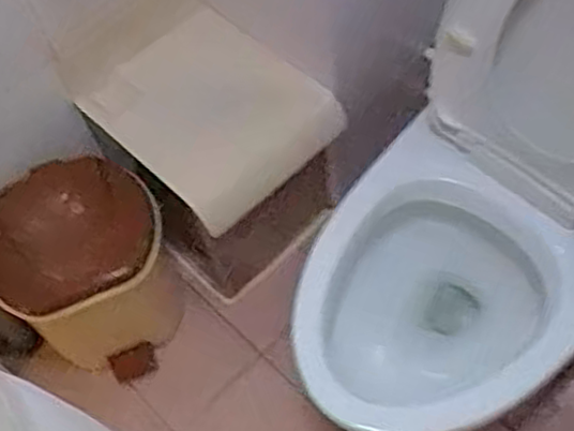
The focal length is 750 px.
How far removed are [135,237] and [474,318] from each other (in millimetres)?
537

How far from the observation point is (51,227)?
3.638 ft

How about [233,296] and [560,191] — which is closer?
[560,191]

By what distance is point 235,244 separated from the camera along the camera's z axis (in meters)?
1.342

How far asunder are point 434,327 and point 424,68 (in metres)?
0.460

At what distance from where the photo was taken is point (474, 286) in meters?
1.162

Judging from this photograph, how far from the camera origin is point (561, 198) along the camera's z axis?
100.2 centimetres

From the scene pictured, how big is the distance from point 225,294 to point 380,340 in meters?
0.302

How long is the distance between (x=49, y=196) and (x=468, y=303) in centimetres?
66.1

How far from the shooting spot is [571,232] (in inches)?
40.27

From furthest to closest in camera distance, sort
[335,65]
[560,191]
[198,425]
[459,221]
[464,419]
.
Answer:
1. [335,65]
2. [198,425]
3. [459,221]
4. [560,191]
5. [464,419]

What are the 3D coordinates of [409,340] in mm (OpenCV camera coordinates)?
(198, 202, 1217)

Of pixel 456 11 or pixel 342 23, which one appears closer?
pixel 456 11

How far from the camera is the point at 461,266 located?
1.157 m

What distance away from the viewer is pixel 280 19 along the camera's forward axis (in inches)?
55.87

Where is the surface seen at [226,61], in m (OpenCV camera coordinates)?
(-0.096, -0.243, 1.191)

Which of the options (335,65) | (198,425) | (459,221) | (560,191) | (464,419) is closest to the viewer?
(464,419)

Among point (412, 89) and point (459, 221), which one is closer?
point (459, 221)

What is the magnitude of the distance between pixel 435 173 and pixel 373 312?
10.41 inches

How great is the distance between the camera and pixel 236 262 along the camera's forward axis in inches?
53.34

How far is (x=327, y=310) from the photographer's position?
124.8 cm

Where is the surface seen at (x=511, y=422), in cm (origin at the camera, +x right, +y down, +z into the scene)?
(36.7, 33.9, 123.0)

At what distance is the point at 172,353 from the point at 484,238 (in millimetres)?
570
